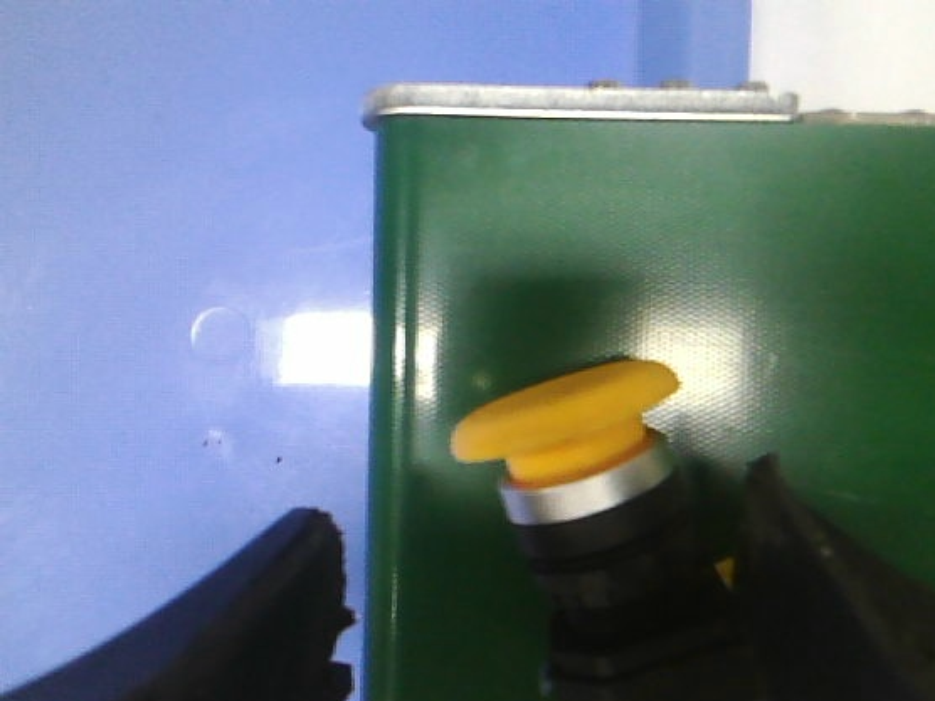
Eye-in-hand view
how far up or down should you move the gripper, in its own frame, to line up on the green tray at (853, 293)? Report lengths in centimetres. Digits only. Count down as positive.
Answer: -3.3
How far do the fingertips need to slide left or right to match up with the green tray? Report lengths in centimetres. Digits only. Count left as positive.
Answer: -5.6
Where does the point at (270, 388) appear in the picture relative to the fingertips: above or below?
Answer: above
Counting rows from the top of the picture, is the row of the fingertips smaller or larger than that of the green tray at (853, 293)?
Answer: larger
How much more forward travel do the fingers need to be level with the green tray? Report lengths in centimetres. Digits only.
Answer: 4.3
